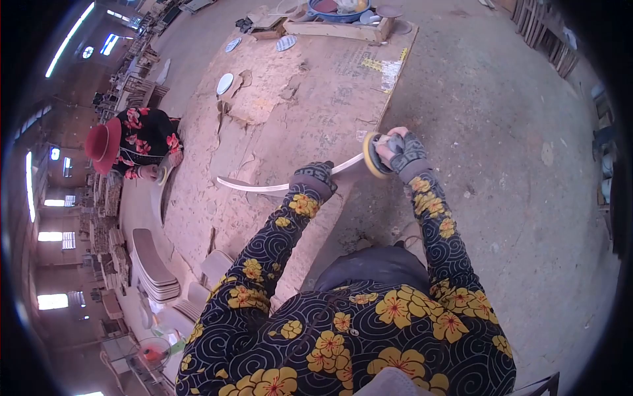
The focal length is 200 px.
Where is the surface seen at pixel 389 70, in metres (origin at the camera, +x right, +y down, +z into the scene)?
(0.269, -0.499, 0.581)

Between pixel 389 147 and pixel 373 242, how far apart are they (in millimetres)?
1060

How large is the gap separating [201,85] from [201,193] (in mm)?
713

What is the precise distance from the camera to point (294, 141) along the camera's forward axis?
2.304 feet

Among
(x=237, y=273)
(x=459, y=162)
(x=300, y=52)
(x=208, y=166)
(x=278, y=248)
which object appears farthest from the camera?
(x=459, y=162)

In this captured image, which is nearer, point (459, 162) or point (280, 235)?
point (280, 235)

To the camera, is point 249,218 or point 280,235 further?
point 249,218

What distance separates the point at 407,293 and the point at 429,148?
128.0 cm

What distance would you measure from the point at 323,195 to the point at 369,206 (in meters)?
0.990

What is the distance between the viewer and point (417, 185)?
1.199ft

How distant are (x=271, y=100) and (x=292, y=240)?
0.632m

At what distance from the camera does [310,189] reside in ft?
1.488

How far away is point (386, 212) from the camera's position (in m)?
1.345

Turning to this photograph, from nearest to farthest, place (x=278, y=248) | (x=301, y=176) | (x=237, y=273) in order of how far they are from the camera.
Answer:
(x=237, y=273) → (x=278, y=248) → (x=301, y=176)

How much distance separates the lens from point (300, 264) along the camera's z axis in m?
0.699

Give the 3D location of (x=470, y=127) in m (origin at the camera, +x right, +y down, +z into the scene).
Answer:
(1.138, -0.588, 1.091)

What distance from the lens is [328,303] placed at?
289mm

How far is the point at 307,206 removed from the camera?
1.451ft

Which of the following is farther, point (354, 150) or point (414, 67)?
point (414, 67)

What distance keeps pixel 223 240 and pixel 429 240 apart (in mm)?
794

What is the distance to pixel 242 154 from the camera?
0.791 meters

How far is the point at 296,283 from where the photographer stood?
69.8 centimetres

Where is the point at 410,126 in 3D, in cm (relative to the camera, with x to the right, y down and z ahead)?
(67.8, -58.2, 125.8)
